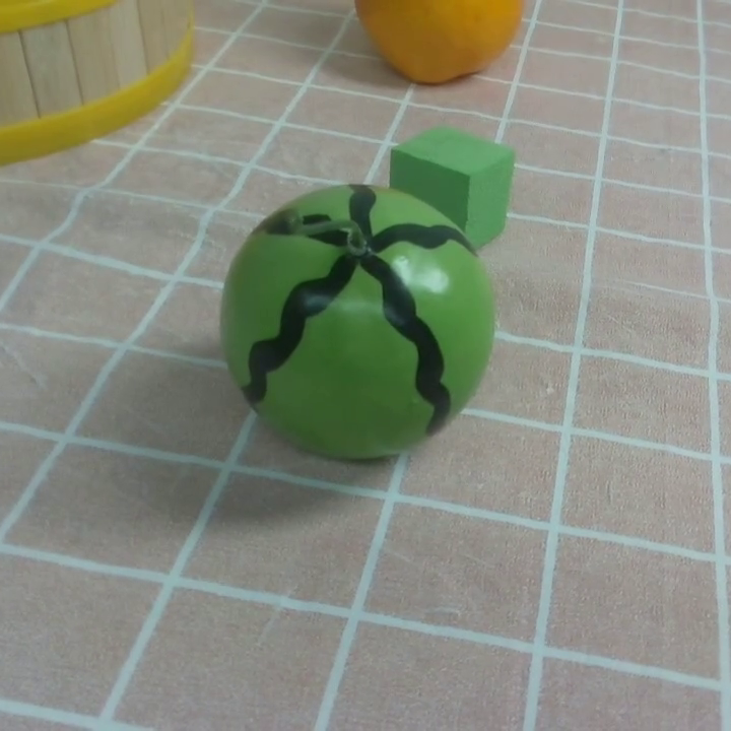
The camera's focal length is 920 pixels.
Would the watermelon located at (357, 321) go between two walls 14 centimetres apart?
yes
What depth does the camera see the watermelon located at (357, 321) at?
~22.5 centimetres
